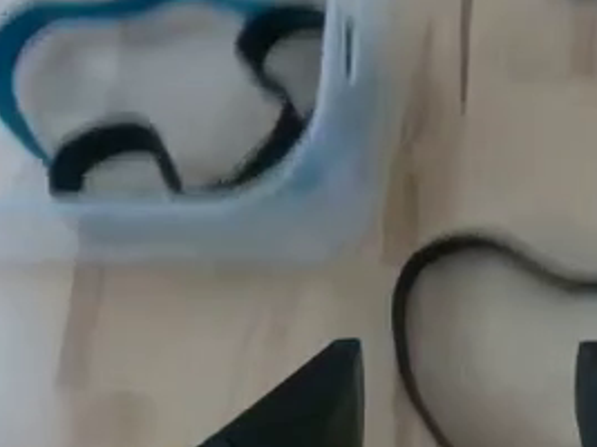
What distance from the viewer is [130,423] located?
24.1 cm

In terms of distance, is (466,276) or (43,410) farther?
(43,410)

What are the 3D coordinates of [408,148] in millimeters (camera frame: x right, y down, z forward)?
(36, -25, 237)

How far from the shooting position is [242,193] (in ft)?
0.82

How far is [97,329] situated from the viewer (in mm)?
255

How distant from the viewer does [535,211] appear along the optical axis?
0.713 ft

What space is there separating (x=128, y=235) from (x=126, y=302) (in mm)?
24

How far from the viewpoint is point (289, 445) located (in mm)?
71

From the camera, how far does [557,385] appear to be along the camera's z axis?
201 mm

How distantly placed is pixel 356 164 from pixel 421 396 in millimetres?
79

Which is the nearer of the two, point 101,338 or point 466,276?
point 466,276

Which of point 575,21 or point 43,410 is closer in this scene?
point 575,21

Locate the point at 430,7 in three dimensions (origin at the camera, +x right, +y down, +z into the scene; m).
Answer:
(0.046, -0.075, 0.250)

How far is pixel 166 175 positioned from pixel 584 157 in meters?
0.14

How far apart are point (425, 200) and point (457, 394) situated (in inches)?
2.45

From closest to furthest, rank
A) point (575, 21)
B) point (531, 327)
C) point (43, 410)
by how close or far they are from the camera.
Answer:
point (531, 327) → point (575, 21) → point (43, 410)

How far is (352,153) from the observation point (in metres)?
0.24

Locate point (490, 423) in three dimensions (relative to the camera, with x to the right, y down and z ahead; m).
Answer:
(0.056, 0.058, 0.204)

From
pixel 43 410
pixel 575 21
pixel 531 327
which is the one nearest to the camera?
pixel 531 327

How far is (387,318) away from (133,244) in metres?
0.09

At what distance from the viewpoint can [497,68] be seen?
235 mm

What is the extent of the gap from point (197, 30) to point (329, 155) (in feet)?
0.24

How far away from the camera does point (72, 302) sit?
0.26 metres
